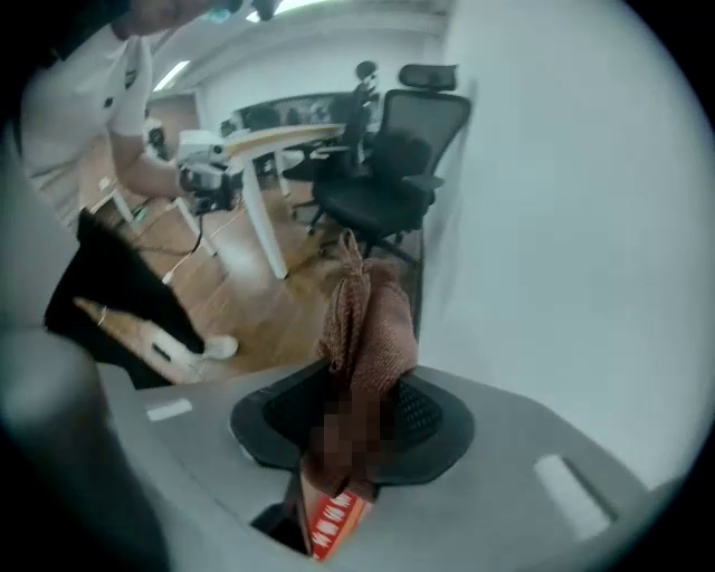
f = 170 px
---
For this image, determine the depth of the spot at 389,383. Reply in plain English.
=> The depth of the spot at 389,383 is 7.8 centimetres.
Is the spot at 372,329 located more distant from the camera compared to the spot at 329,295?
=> no
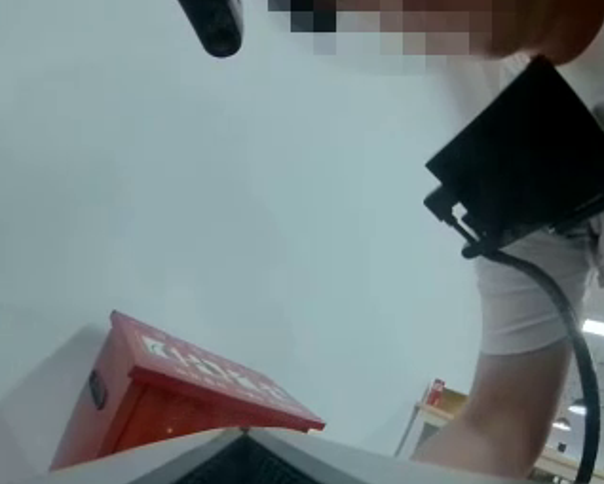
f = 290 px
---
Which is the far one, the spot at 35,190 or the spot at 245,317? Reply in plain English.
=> Depth comparison of the spot at 35,190 and the spot at 245,317: the farther is the spot at 245,317.
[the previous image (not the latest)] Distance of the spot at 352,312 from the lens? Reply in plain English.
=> From the lens, the spot at 352,312 is about 9.4 centimetres away.
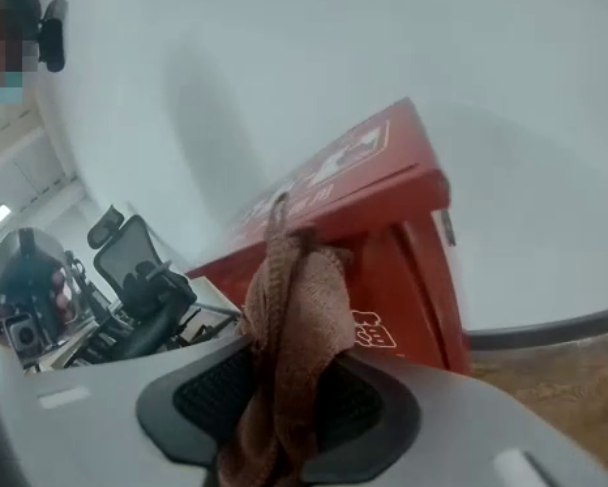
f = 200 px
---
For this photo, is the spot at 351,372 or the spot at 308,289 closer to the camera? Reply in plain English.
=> Between the spot at 351,372 and the spot at 308,289, the one more in the foreground is the spot at 351,372.
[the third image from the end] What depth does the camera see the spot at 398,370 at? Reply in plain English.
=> The camera sees the spot at 398,370 at a depth of 8.0 centimetres.
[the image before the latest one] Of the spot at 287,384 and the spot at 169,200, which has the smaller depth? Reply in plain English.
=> Comparing how far the spot at 287,384 and the spot at 169,200 are from the camera, the nearer is the spot at 169,200.
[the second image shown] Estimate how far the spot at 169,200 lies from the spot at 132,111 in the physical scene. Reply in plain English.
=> Measured point to point, the spot at 132,111 and the spot at 169,200 are 15.4 centimetres apart.
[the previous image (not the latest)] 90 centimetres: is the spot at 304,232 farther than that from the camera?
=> no
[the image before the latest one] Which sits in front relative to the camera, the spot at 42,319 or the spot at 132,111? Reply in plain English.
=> Between the spot at 42,319 and the spot at 132,111, the lens is nearest to the spot at 42,319.
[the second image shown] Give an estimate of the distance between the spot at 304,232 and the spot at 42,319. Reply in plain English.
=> Going straight from the spot at 304,232 to the spot at 42,319 covers 49.2 centimetres.
